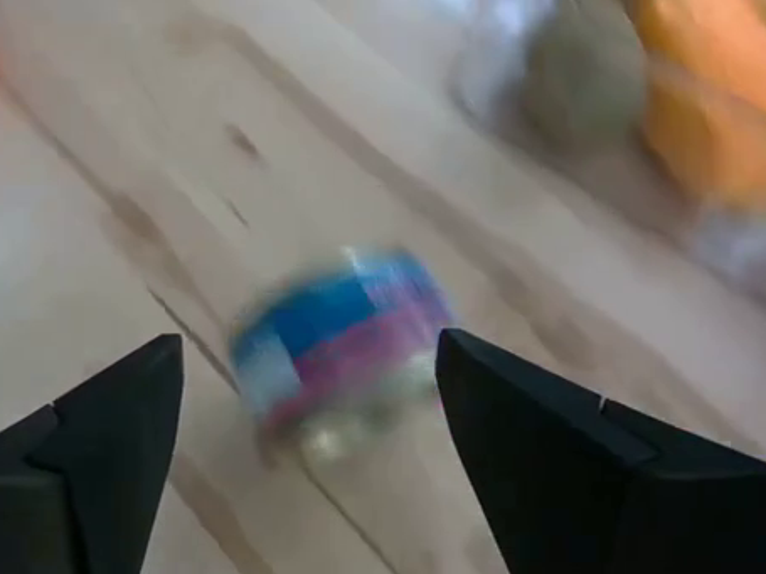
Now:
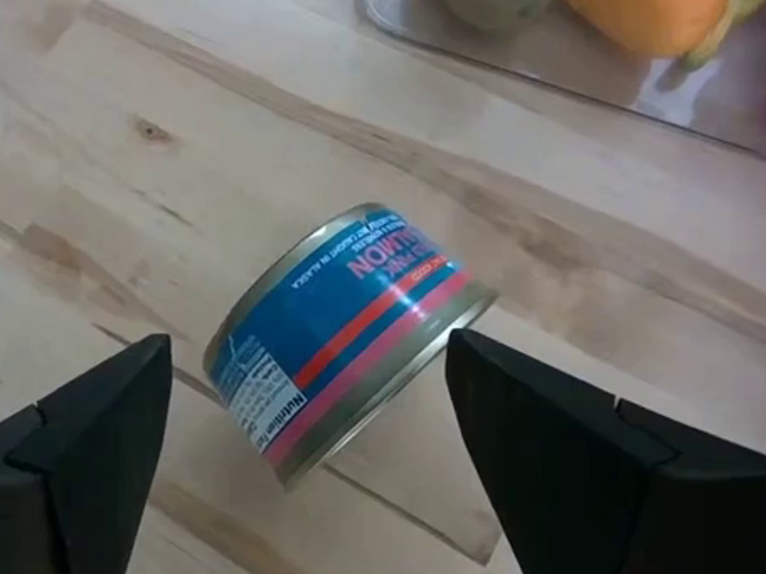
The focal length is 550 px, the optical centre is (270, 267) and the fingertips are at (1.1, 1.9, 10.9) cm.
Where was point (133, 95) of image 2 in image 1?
[241, 113]
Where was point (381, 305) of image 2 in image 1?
[381, 328]
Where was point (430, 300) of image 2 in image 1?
[423, 338]
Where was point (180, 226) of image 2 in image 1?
[239, 224]
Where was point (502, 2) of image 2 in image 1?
[578, 119]
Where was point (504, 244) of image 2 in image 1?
[519, 324]
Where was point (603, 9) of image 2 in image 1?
[671, 153]
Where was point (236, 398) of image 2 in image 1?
[248, 375]
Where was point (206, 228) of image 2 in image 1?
[259, 231]
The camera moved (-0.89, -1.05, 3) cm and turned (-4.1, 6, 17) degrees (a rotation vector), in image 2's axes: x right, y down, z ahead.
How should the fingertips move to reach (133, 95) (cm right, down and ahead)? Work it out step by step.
Match in image 1: (241, 113)
Lens distortion: small
Without the rotation = (241, 113) rotated by (4.1, -6, -17) degrees = (131, 92)
Parallax in y = 92 − 95 = -3 px, too small to triangulate
Depth by eye ≈ 25.0 cm
Right of the camera = (x − centre x) × depth / focal length = (133 − 270) × 25.0 / 550 = -6.2 cm
Down from the camera = (y − centre y) × depth / focal length = (95 − 267) × 25.0 / 550 = -7.8 cm
Offset = (right, down, depth) − fingertips = (-6.2, -7.8, 25.0) − (1.1, 1.9, 10.9) = (-7.3, -9.7, 14.1) cm
Between the fingers? no
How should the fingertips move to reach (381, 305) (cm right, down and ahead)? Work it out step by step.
Match in image 1: (381, 328)
Lens distortion: small
Without the rotation = (381, 328) rotated by (4.1, -6, -17) degrees = (330, 262)
Parallax in x = 330 − 381 = -51 px
Pixels from centre = 330 − 270 = 60 px
Depth = (focal length × move right − pixels from centre × move ahead) / parallax = (550 × (-0.89) − 60 × 3) / (-51) = (-489.5 − 180) / (-51) = -669.5 / (-51) = 13.1 cm
Right of the camera = (x − centre x) × depth / focal length = (381 − 270) × 13.1 / 550 = 2.6 cm
Down from the camera = (y − centre y) × depth / focal length = (305 − 267) × 13.1 / 550 = 0.9 cm
Offset = (right, down, depth) − fingertips = (2.6, 0.9, 13.1) − (1.1, 1.9, 10.9) = (1.5, -1.0, 2.2) cm
Between the fingers? no
